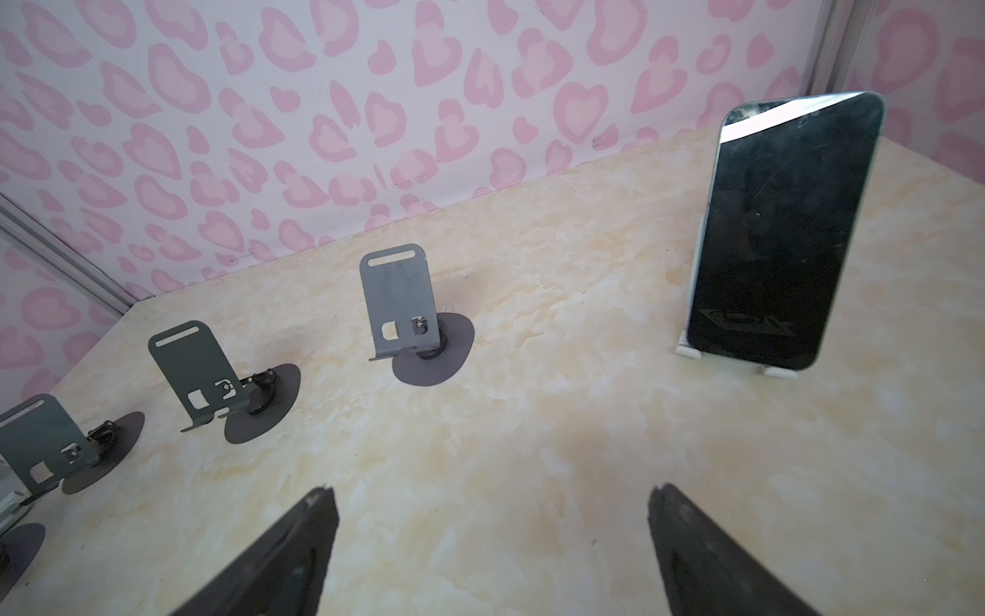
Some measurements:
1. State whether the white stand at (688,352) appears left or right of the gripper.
right
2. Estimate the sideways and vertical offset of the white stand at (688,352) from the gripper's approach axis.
right: 0.144 m, down: 0.049 m
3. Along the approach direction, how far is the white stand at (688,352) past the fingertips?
0.143 m
